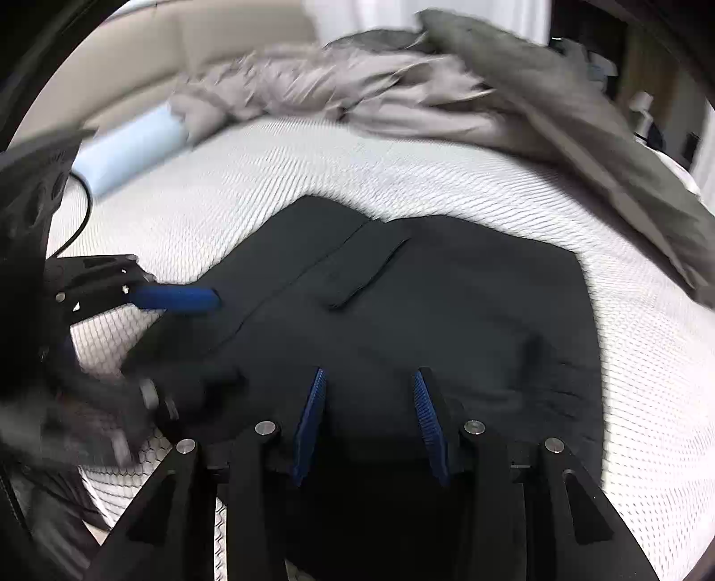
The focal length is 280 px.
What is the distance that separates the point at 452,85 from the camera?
1.229 ft

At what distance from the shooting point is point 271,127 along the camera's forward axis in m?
0.537

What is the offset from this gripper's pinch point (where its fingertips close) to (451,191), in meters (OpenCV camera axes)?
(0.110, -0.176, 0.186)

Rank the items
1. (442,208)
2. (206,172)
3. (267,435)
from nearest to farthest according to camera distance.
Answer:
(267,435) < (442,208) < (206,172)

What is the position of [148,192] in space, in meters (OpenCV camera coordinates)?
(-0.457, -0.233, 0.412)

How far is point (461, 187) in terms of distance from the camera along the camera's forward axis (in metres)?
0.322

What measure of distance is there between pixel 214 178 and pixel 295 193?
201 millimetres

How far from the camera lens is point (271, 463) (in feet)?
0.199

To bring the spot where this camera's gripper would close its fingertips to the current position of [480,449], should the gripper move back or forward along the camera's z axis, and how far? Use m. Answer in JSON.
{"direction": "back", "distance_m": 0.068}

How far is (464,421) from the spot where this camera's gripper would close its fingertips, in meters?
0.063

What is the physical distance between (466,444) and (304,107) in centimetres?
70.3

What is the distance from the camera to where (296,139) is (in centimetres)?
46.7

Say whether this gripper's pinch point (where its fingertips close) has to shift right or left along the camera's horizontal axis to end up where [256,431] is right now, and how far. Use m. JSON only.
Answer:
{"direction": "left", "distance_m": 0.032}

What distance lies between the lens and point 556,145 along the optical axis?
0.320 meters

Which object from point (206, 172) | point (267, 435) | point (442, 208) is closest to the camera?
point (267, 435)

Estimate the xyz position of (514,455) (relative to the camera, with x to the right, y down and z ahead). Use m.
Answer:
(0.043, 0.044, 0.061)

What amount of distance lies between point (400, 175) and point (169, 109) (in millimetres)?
723

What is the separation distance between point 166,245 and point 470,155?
48.8 cm

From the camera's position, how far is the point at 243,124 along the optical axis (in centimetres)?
59.5

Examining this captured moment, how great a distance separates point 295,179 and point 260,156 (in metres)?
0.151

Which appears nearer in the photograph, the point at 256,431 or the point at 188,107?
the point at 256,431

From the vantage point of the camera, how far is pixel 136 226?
13.20 inches

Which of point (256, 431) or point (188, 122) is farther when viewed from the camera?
point (188, 122)

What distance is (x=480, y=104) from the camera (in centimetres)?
37.3

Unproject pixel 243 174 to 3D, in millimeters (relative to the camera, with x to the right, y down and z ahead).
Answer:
(-199, -211, 387)

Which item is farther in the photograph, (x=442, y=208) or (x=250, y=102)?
(x=250, y=102)

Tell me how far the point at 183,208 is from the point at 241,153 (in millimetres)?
188
